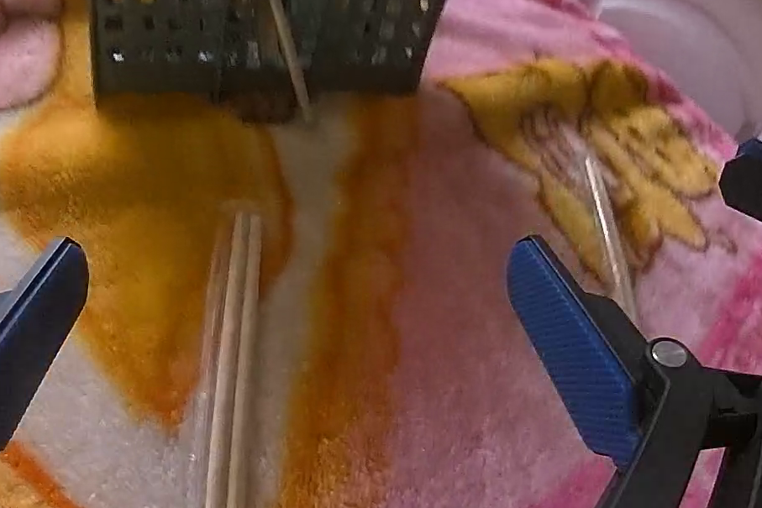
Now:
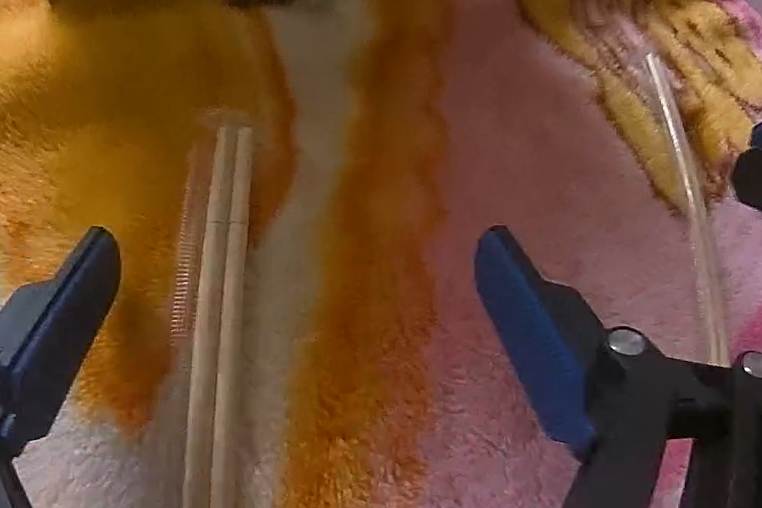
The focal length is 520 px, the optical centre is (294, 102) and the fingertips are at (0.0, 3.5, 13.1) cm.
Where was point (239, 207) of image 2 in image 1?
[252, 272]
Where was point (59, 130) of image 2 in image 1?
[111, 209]
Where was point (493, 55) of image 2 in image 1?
[450, 163]
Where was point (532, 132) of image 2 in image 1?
[480, 222]
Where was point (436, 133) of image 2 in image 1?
[401, 222]
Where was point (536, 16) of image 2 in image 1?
[488, 132]
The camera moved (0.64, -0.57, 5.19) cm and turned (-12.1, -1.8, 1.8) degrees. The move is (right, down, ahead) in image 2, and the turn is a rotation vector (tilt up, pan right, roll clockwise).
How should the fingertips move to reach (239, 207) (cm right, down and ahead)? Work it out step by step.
Same point in image 1: (252, 272)
Lens distortion: too large to triangulate
Depth by eye ≈ 13.4 cm
Right of the camera = (x - centre x) × depth / focal length = (239 - 294) × 13.4 / 520 = -1.4 cm
Down from the camera = (y - centre y) × depth / focal length = (207 - 102) × 13.4 / 520 = 2.7 cm
Offset = (right, down, depth) - fingertips = (-1.4, 2.7, 13.4) - (0.0, 3.5, 13.1) = (-1.4, -0.8, 0.3) cm
Between the fingers? maybe
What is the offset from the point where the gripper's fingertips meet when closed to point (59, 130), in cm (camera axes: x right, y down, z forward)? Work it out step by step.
Same point in image 1: (111, 209)
Lens distortion: large, but it mostly cancels out here
Corrected for the turn = (111, 209) rotated by (12.1, 1.8, -1.8) degrees = (135, 102)
Disparity in x = 135 - 59 = 76 px
Pixels from centre = 135 - 294 = -159 px
Depth = (focal length × move right - pixels from centre × move ahead) / disparity = (520 × 0.64 - (-159) × 5.19) / 76 = (332.8 - (-825.21)) / 76 = 1158.01 / 76 = 15.2 cm
Right of the camera ≈ -7.5 cm
Down from the camera ≈ 0.9 cm
Offset = (right, down, depth) - fingertips = (-7.5, 0.9, 15.2) - (0.0, 3.5, 13.1) = (-7.5, -2.6, 2.1) cm
Between the fingers? no
